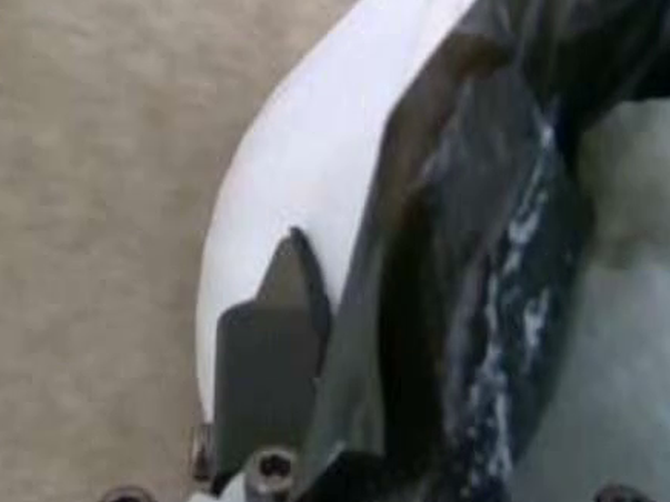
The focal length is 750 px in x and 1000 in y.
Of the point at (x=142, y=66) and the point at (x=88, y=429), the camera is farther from the point at (x=142, y=66).
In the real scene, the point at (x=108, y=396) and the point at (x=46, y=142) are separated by 0.086 meters, point to point.
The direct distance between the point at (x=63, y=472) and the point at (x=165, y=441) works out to 0.044 meters.
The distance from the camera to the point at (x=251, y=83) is 0.378 meters.
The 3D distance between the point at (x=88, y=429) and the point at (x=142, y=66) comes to 0.130 meters.
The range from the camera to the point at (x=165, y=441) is 0.309 meters.
